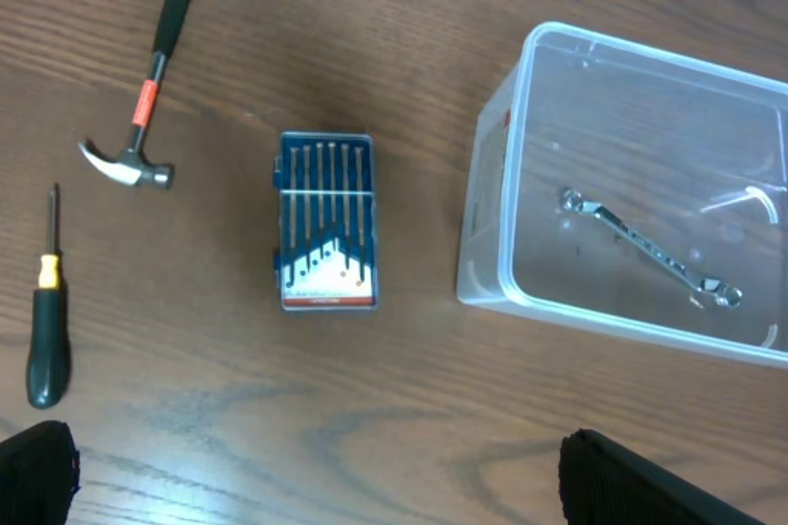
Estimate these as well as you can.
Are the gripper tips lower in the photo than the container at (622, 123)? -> Yes.
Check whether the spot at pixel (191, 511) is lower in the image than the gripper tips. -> Yes.
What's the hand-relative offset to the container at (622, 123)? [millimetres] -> Right 258 mm; up 4 mm; forward 368 mm.
